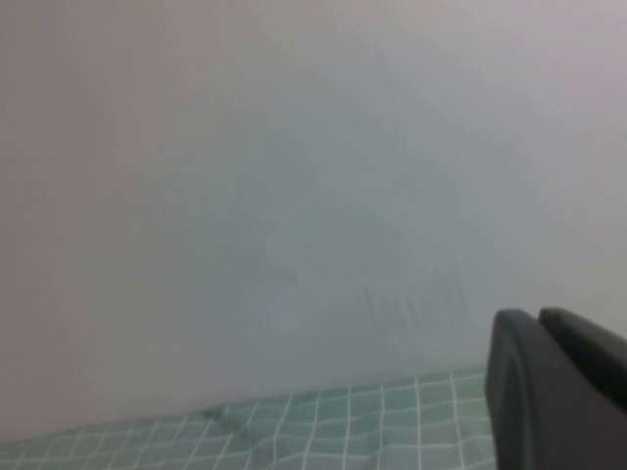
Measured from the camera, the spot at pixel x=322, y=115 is 66 centimetres away.
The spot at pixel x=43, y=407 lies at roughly 94 centimetres from the camera.
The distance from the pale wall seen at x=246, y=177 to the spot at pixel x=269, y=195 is 3 centimetres.
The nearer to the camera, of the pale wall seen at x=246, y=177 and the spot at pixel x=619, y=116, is the spot at pixel x=619, y=116.
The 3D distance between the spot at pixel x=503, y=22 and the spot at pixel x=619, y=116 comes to 16 centimetres.
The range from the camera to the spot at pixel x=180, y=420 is 89 centimetres.
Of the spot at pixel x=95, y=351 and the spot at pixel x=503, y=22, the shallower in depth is the spot at pixel x=503, y=22.
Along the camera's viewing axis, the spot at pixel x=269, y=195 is 71 centimetres out.
